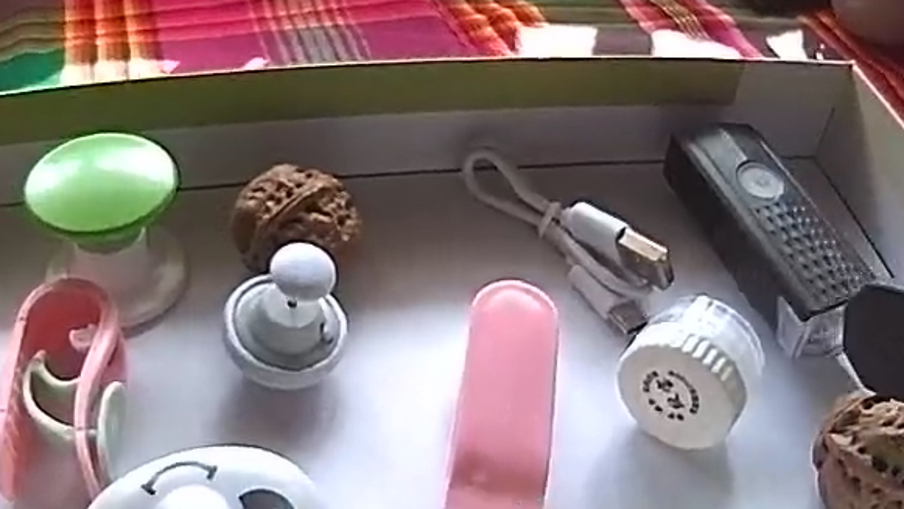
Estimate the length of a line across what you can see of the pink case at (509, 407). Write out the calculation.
Real size ~ 1.8 cm
Edge pixels: (457, 402), (554, 413)
Apparent size = sqrt((554 - 457)**2 + (413 - 402)**2) = 98 px
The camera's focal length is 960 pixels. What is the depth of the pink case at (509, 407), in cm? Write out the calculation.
Distance = focal length * real size / apparent size = 960 * 1.8 / 98 = 17.6 cm
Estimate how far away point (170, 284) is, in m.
0.215
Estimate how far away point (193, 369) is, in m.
0.203
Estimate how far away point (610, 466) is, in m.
0.189
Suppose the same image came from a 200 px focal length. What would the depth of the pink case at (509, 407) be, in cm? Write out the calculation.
Distance = focal length * real size / apparent size = 200 * 1.8 / 98 = 3.7 cm
